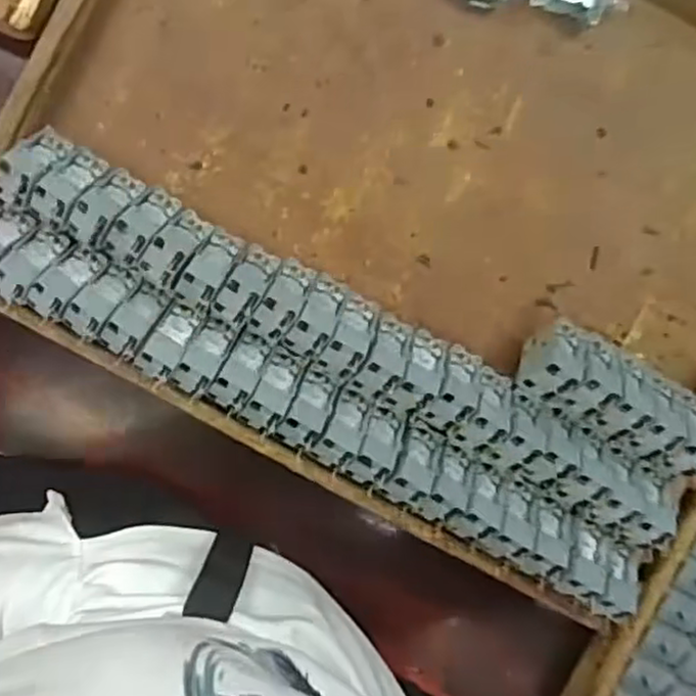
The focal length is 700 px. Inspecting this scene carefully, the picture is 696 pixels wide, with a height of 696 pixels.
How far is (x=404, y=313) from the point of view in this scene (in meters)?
0.484

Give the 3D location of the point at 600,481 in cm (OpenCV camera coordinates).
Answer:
(14.9, 7.8, 46.1)

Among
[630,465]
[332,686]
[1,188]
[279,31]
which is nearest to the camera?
[332,686]

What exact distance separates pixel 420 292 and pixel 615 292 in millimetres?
131

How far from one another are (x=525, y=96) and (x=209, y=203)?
0.220 meters

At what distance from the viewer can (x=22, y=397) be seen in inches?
18.52

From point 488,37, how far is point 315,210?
158 mm

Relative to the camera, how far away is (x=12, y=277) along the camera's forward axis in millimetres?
396

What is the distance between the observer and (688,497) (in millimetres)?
507

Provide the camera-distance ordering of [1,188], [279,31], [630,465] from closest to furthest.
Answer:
[1,188], [279,31], [630,465]

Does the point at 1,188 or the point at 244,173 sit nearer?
the point at 1,188

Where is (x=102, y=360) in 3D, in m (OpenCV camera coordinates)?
(-0.156, 0.006, 0.426)

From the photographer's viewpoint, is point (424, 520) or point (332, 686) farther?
point (424, 520)

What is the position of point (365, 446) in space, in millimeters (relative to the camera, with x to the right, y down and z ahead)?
(7, 58, 447)

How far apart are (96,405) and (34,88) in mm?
220

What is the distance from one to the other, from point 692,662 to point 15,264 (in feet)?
1.664

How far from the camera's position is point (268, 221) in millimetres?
459

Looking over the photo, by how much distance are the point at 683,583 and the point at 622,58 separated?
348 mm

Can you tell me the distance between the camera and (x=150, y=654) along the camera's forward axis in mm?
241

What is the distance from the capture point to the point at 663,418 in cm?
45.9

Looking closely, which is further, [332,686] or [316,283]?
[316,283]

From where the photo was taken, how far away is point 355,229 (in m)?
0.470

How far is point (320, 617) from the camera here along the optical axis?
41.4 centimetres
